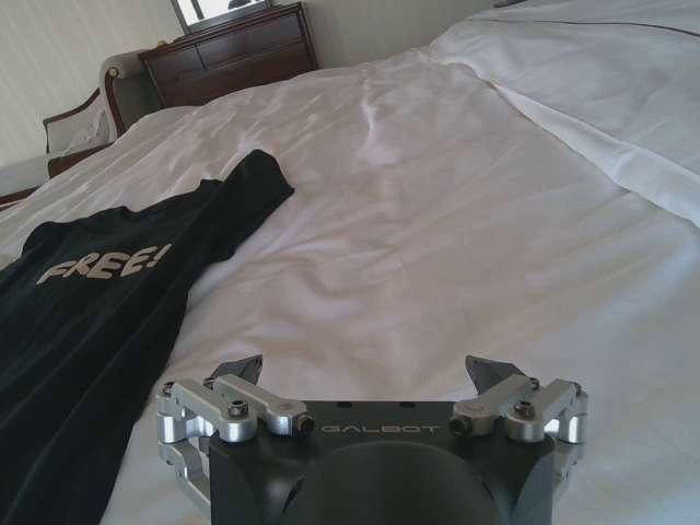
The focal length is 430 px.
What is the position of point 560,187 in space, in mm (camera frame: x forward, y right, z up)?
(410, 208, 76)

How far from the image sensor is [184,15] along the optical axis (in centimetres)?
310.4

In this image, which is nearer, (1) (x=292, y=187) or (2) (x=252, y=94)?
(1) (x=292, y=187)

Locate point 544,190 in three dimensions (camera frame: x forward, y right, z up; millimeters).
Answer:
(412, 193, 74)

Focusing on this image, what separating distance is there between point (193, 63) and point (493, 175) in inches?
117.65

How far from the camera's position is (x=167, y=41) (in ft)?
10.590

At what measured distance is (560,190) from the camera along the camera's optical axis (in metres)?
0.405

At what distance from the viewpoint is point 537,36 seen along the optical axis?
75.9cm

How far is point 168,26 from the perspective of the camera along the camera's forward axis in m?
3.182

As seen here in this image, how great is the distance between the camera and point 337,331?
337mm

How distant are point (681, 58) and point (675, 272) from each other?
0.328 m

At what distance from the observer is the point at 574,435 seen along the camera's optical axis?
0.463ft

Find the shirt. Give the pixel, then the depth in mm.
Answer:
[100, 328], 369 mm

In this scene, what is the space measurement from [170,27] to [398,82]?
2911 millimetres

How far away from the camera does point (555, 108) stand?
1.738ft

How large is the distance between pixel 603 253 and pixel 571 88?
33.5cm

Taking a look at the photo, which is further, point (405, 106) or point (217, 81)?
point (217, 81)

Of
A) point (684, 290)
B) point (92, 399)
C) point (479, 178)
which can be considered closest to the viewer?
point (684, 290)
